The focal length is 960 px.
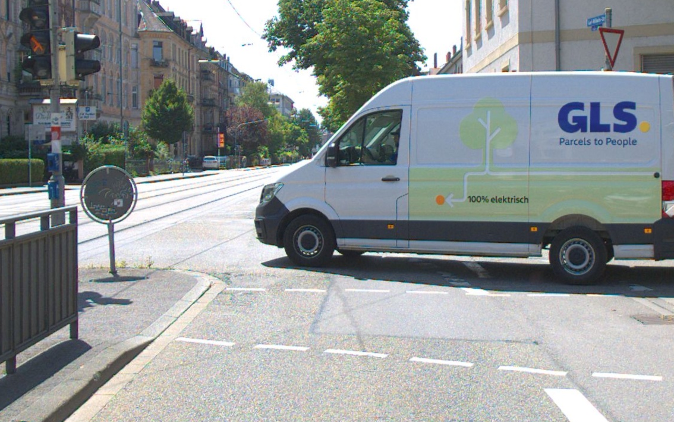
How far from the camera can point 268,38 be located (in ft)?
198

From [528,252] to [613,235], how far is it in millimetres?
1064

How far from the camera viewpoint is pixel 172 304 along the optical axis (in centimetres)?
993

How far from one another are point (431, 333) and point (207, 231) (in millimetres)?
11159

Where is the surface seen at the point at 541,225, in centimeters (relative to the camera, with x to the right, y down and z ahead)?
(257, 17, 1200)

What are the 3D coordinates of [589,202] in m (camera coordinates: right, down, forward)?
(3.11, -0.10, 11.77)

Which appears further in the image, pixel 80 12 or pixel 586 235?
pixel 80 12

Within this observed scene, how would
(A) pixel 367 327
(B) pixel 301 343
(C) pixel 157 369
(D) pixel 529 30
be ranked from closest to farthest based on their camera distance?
(C) pixel 157 369 → (B) pixel 301 343 → (A) pixel 367 327 → (D) pixel 529 30

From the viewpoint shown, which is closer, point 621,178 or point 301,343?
point 301,343

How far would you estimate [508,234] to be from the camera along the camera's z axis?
1219 cm

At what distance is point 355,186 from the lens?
12930 millimetres

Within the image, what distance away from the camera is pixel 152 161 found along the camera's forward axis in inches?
2985

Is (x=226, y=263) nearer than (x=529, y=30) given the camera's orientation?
Yes

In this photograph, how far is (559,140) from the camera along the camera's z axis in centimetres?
1193

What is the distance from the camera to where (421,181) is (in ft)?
41.2

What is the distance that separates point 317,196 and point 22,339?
23.0 feet

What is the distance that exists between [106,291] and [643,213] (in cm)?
635

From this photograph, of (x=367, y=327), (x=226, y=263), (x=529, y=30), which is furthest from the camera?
(x=529, y=30)

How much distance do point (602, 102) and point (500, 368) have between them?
552cm

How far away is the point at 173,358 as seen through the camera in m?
7.38

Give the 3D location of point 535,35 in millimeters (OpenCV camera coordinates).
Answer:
(4797, -4028, 22890)

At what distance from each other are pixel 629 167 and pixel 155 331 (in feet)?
20.4

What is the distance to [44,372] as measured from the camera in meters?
6.47
